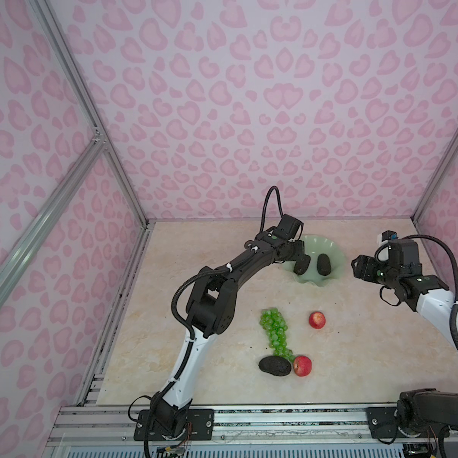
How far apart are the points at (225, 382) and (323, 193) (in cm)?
78.7
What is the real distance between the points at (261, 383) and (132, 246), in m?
0.773
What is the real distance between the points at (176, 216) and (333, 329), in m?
0.807
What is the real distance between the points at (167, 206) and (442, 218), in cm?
111.4
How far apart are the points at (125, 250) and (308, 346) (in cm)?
79.8
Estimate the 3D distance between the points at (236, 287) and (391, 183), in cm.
84.6
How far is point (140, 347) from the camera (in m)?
0.888
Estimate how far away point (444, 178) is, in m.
1.061
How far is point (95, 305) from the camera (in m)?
0.946
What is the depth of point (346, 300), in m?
0.983
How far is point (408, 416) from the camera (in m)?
0.662
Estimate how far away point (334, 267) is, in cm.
103.7
